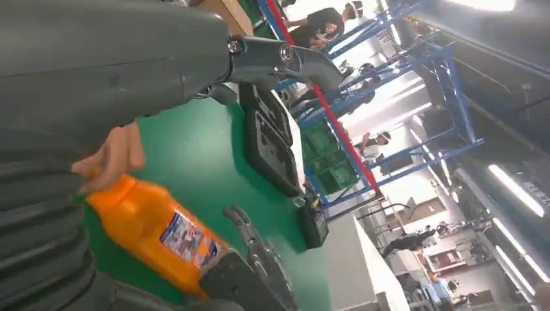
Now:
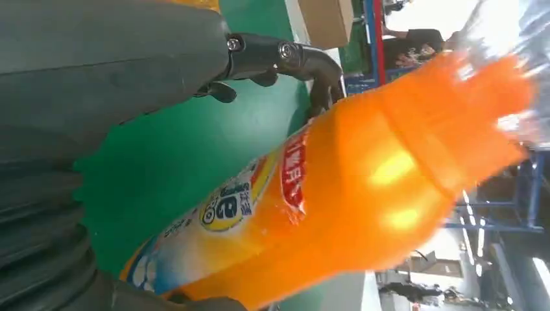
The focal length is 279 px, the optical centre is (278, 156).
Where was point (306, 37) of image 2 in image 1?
hidden
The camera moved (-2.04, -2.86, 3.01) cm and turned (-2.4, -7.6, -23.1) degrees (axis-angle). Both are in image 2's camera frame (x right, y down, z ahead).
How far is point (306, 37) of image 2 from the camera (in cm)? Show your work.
Same point in image 1: hidden, so can't triangulate
Depth by eye ≈ 80.3 cm
